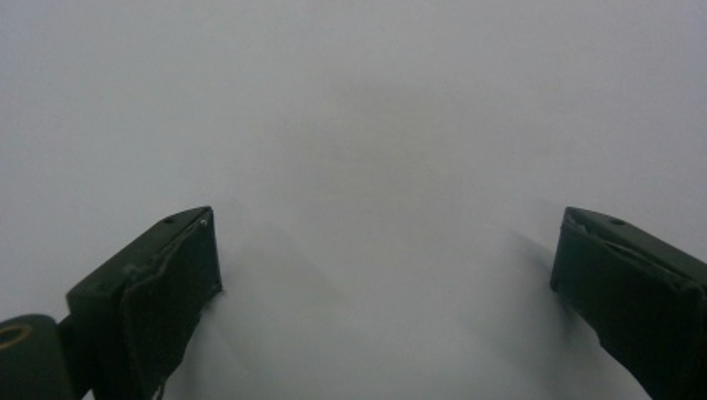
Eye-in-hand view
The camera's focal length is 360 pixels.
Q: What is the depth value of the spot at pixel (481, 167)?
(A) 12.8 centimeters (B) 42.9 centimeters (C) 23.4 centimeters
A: (A) 12.8 centimeters
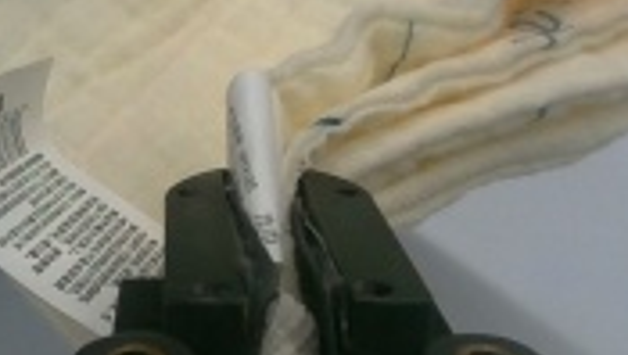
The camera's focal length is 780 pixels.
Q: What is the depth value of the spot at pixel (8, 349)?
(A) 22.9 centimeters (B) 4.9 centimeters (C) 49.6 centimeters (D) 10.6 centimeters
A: (A) 22.9 centimeters
